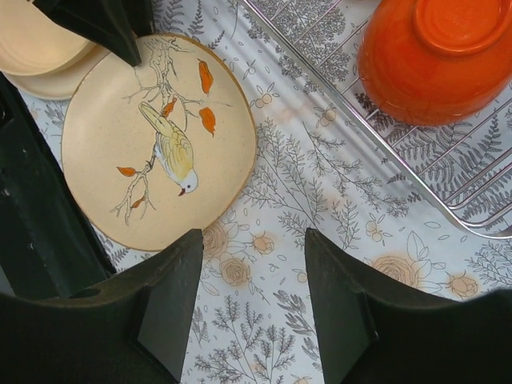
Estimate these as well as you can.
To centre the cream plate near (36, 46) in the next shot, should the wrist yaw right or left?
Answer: left
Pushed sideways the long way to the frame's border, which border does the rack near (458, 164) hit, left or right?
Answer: left
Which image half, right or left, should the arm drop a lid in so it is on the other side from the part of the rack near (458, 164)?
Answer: left
